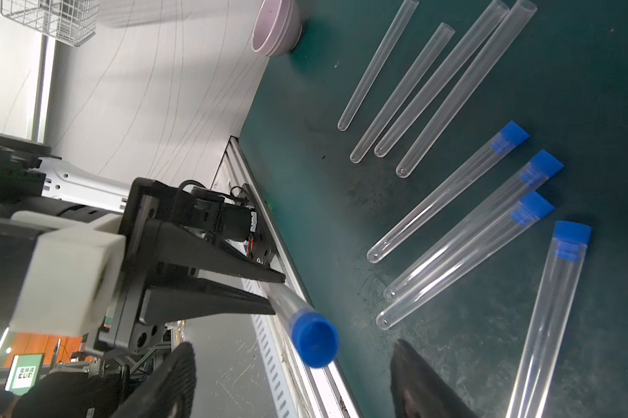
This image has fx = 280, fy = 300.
Comparing distances from the fingertips to the blue stopper at (513, 132) and to the test tube at (573, 233), the shorter one belongs to the test tube.
